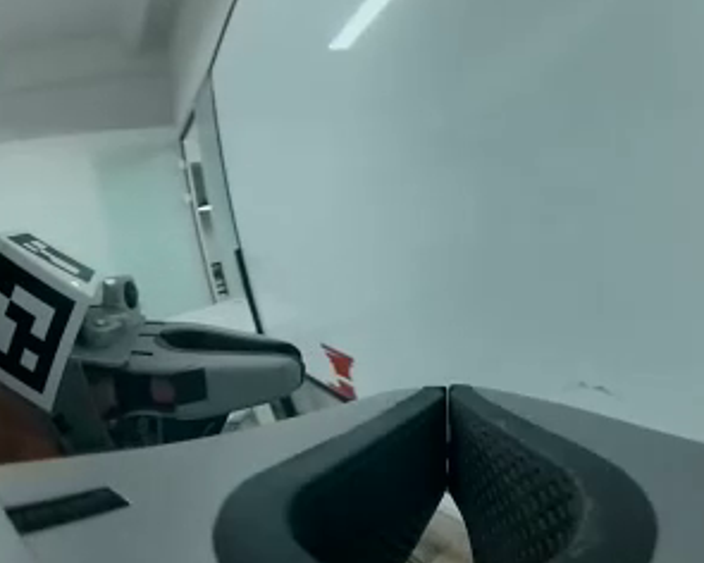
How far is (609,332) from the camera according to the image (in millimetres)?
203

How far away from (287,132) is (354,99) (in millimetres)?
226

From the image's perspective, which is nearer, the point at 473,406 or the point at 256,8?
the point at 473,406

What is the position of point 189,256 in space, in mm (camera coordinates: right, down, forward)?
(-1548, -200, 3501)

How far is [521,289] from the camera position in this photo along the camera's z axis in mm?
260

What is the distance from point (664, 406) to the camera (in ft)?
0.592

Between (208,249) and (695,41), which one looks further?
(208,249)

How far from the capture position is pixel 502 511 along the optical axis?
2.94 inches

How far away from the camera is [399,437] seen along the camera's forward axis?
0.086 meters

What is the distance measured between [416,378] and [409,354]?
32mm

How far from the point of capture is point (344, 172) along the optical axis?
0.445 metres

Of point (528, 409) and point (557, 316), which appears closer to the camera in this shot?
point (528, 409)

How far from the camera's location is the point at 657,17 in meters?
0.111

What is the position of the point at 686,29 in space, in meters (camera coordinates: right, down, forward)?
(0.164, -0.125, 0.101)

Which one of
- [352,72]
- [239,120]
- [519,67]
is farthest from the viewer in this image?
[239,120]

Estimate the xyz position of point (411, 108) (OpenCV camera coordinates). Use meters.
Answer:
(0.050, -0.159, 0.305)

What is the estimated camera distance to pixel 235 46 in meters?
0.755

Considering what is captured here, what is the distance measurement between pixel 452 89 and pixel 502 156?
0.075 metres

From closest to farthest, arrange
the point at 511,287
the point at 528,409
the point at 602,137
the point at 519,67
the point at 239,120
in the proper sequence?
the point at 528,409 < the point at 602,137 < the point at 519,67 < the point at 511,287 < the point at 239,120

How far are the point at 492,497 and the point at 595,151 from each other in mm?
196

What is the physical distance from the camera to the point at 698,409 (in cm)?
16.0

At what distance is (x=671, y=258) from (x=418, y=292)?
0.829ft

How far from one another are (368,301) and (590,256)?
12.50 inches
